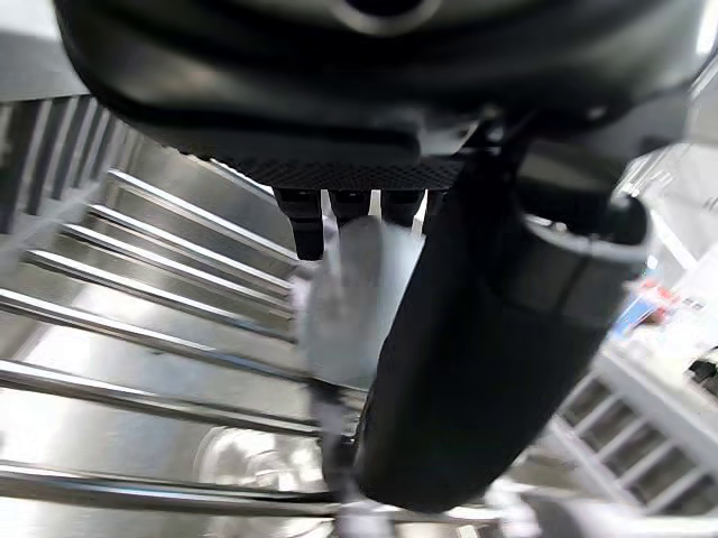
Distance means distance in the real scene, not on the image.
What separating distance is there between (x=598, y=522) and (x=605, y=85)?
20.8 centimetres

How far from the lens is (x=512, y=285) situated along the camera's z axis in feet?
0.15

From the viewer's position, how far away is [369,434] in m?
0.07

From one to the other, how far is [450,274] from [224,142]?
0.131ft

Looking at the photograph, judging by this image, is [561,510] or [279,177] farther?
[561,510]

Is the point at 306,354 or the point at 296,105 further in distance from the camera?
the point at 306,354

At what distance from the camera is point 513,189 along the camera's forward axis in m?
0.05

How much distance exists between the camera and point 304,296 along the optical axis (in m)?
0.16

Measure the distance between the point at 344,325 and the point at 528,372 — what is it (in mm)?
85

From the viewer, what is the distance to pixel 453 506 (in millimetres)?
73

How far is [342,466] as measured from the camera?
14.7 centimetres

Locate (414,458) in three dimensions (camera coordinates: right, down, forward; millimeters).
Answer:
(8, 35, 67)

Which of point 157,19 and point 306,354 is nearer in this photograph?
point 157,19

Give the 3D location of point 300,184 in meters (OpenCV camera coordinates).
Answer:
(-0.017, -0.023, 0.078)

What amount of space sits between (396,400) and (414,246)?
6.1 cm

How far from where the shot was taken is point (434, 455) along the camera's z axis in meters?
0.07

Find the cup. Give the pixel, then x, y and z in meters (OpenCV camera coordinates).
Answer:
[349,304], at (-0.010, 0.007, 0.128)

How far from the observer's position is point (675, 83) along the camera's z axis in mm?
41
